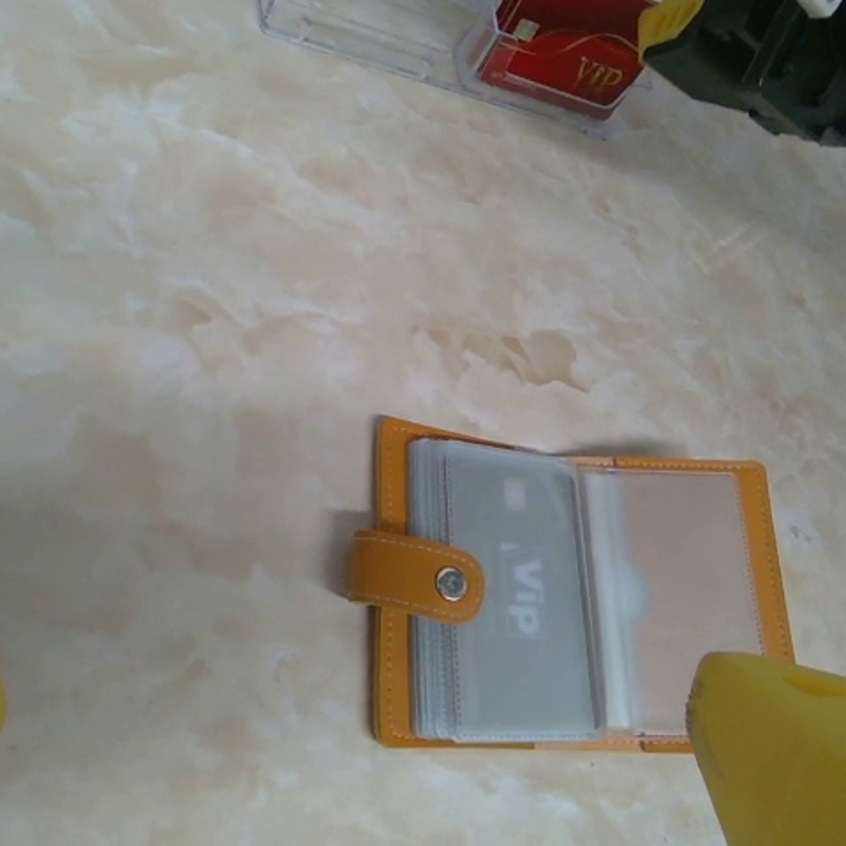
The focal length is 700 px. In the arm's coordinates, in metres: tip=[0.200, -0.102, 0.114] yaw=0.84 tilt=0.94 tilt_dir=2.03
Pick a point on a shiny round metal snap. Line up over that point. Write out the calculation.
Shiny round metal snap: pixel (452, 582)
Where the gripper would land: (161, 697)
Gap right in the image: about 0.074 m
Gap up in the image: about 0.031 m
Image right, in the arm's axes = (cos(yaw), sin(yaw)) = (cos(0.84), sin(0.84)) = (0.667, 0.745)
Image up, in the arm's axes = (-sin(yaw), cos(yaw)) = (-0.745, 0.667)
Move = gap right * image right + gap up * image up = 0.074 * (0.667, 0.745) + 0.031 * (-0.745, 0.667) = (0.026, 0.076) m
Target = tip + move = (0.200, -0.102) + (0.026, 0.076) = (0.226, -0.026) m
Length of the move = sqrt(0.026^2 + 0.076^2) = 0.080 m
Lined up already (within 0.02 m)? 0.080 >= 0.02, so no
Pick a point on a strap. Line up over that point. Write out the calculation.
Strap: pixel (406, 573)
Where the gripper would land: (161, 697)
Gap right in the image: about 0.061 m
Gap up in the image: about 0.033 m
Image right, in the arm's axes = (cos(yaw), sin(yaw)) = (cos(0.84), sin(0.84)) = (0.667, 0.745)
Image up, in the arm's axes = (-sin(yaw), cos(yaw)) = (-0.745, 0.667)
Move = gap right * image right + gap up * image up = 0.061 * (0.667, 0.745) + 0.033 * (-0.745, 0.667) = (0.016, 0.067) m
Target = tip + move = (0.200, -0.102) + (0.016, 0.067) = (0.216, -0.035) m
Length of the move = sqrt(0.016^2 + 0.067^2) = 0.069 m
Lined up already (within 0.02 m)? 0.069 >= 0.02, so no
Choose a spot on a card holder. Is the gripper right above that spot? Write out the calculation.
Card holder: pixel (679, 573)
Where the gripper would land: (161, 697)
Gap right in the image: about 0.181 m
Gap up in the image: about 0.044 m
Image right, in the arm's axes = (cos(yaw), sin(yaw)) = (cos(0.84), sin(0.84)) = (0.667, 0.745)
Image up, in the arm's axes = (-sin(yaw), cos(yaw)) = (-0.745, 0.667)
Move = gap right * image right + gap up * image up = 0.181 * (0.667, 0.745) + 0.044 * (-0.745, 0.667) = (0.088, 0.164) m
Target = tip + move = (0.200, -0.102) + (0.088, 0.164) = (0.288, 0.062) m
Length of the move = sqrt(0.088^2 + 0.164^2) = 0.186 m
Lined up (within 0.02 m)? 0.186 >= 0.02, so no
